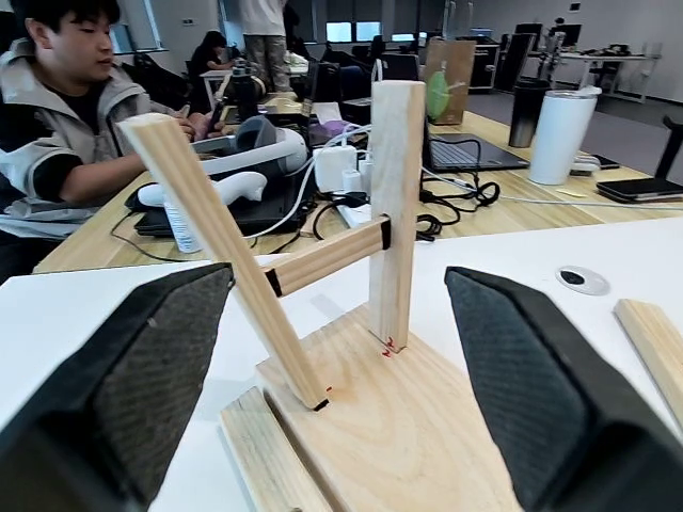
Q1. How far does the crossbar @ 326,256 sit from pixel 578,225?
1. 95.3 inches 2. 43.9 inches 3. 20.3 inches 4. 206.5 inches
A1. 3

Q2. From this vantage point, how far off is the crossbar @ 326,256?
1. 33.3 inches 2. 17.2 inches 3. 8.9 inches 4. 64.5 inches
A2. 3

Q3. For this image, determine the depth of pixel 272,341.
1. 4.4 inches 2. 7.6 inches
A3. 2

